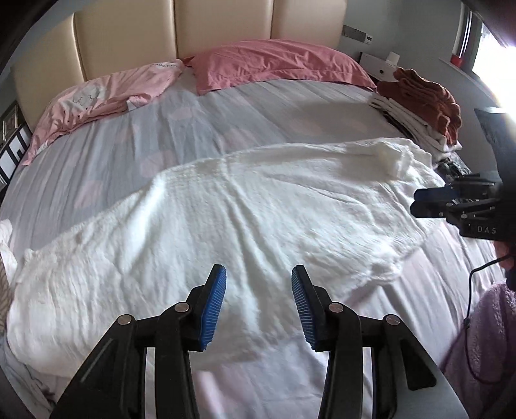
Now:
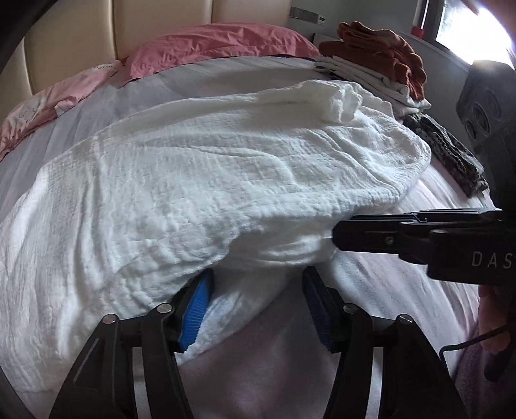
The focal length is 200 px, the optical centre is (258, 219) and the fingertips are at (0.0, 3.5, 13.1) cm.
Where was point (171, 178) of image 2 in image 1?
[306, 212]
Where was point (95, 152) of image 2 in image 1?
[223, 173]
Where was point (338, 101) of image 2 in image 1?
[399, 162]
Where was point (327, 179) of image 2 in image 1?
[391, 224]
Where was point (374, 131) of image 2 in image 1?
[418, 184]
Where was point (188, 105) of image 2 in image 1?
[302, 150]
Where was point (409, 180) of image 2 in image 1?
[434, 225]
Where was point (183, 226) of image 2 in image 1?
[328, 246]
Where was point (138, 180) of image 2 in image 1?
[281, 210]
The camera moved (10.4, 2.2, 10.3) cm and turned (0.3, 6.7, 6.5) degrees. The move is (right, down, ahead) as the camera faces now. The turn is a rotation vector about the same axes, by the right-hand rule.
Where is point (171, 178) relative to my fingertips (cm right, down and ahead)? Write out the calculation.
Match in image 1: (306, 212)
Lens distortion: too large to triangulate
Depth ≈ 15.3 cm
Right of the camera ≈ -7.3 cm
Down from the camera ≈ -3.4 cm
Offset = (right, down, depth) - fingertips = (-7.3, -3.4, 15.3) - (0.0, 3.5, 13.1) = (-7.3, -6.9, 2.2) cm
Between the fingers? no
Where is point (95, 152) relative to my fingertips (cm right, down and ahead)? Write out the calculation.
Match in image 1: (223, 173)
Lens distortion: too large to triangulate
Depth ≈ 16.5 cm
Right of the camera ≈ -19.1 cm
Down from the camera ≈ -7.8 cm
Offset = (right, down, depth) - fingertips = (-19.1, -7.8, 16.5) - (0.0, 3.5, 13.1) = (-19.1, -11.3, 3.4) cm
Between the fingers? no
